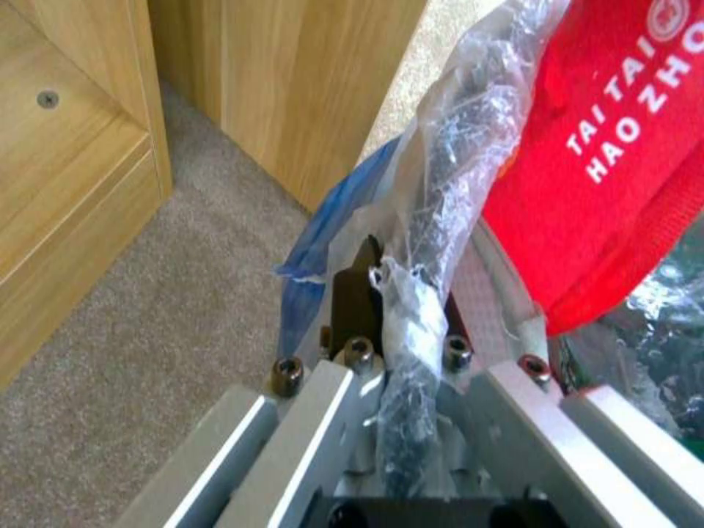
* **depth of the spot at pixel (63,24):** 27.1 cm
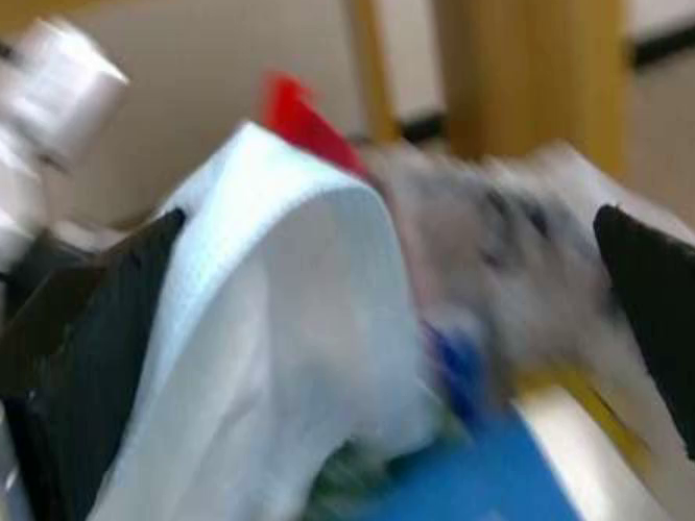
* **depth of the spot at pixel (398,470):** 16.7 cm
